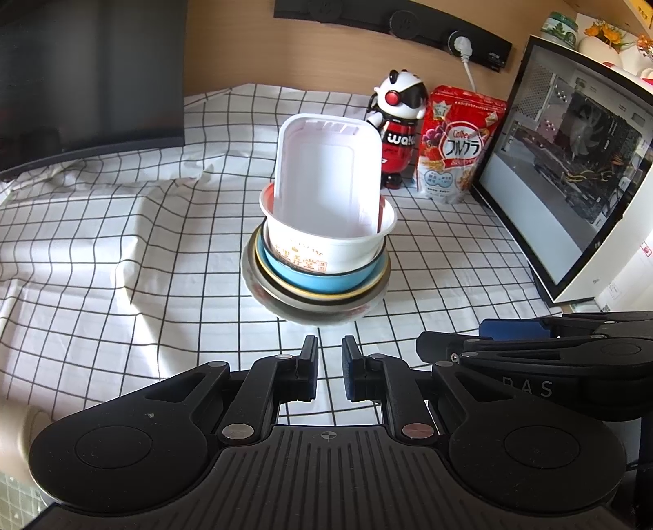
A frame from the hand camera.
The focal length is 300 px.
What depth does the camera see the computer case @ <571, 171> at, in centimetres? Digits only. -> 40.8
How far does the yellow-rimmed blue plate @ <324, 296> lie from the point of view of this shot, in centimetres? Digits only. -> 31.5
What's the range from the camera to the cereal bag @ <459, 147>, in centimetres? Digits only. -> 54.1
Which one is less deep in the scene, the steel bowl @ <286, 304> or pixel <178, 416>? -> pixel <178, 416>
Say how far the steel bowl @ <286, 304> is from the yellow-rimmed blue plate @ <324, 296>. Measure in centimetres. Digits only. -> 4.2
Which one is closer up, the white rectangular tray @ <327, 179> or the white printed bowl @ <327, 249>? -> white printed bowl
